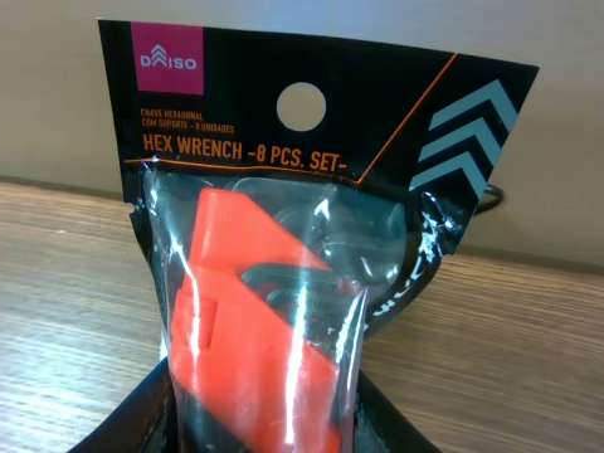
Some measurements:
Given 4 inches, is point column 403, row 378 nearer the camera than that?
No.
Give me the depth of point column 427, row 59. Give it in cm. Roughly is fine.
Approx. 8 centimetres.
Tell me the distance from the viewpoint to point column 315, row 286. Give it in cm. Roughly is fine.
Approx. 8 centimetres.
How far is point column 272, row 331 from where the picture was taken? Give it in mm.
Approx. 78 millimetres.
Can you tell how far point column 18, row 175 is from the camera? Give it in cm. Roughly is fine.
Approx. 31 centimetres.
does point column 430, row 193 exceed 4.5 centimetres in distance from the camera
Yes.
